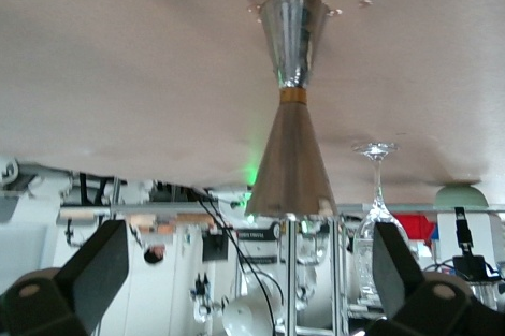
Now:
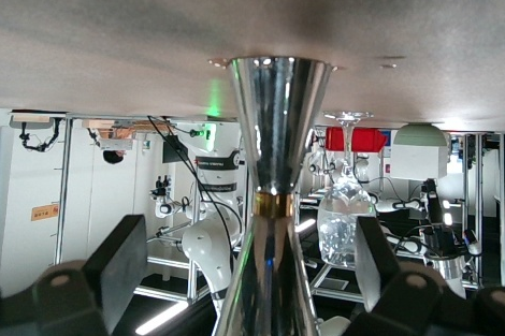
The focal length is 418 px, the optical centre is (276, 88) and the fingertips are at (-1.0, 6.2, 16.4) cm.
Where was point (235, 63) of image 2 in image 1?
[265, 7]
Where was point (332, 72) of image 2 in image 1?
[330, 17]
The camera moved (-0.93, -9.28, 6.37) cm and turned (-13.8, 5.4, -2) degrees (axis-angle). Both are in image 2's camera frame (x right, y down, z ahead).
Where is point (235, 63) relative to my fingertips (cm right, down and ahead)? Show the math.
Match in image 1: (265, 7)
Lens distortion: small
Without the rotation = (265, 7) rotated by (13.8, -5.4, 2) degrees = (228, -107)
Shift in y = -107 − 63 = -170 px
Pixels from centre = -107 − 88 = -195 px
Depth = (focal length × move down − pixels from centre × move ahead) ÷ shift = (418 × (-9.28) − (-195) × 6.37) ÷ (-170) = (-3879.04 − (-1242.15)) ÷ (-170) = -2636.89 ÷ (-170) = 15.5 cm
Right of the camera = (x − centre x) × depth ÷ focal length = (235 − 276) × 15.5 ÷ 418 = -1.5 cm
Down from the camera = (y − centre y) × depth ÷ focal length = (63 − 88) × 15.5 ÷ 418 = -0.9 cm
Offset = (right, down, depth) − fingertips = (-1.5, -0.9, 15.5) − (-1.0, 6.2, 16.4) = (-0.5, -7.1, -0.9) cm
Between the fingers? no
